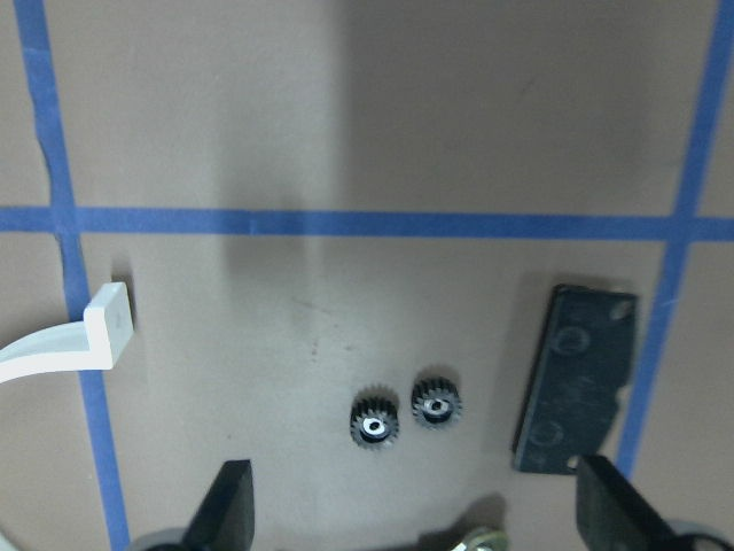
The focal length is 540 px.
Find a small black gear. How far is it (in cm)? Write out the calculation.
Location: (437, 402)
Edges: (436, 378), (436, 428)
Span in the image = 428 - 378 = 50 px
Actual span ~ 2.2 cm
Distance from the camera = focal length * actual span / span in the image = 540 * 2.2 / 50 = 23.8 cm
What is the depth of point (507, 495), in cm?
26.5
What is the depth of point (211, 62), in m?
0.188
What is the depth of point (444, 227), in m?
0.214
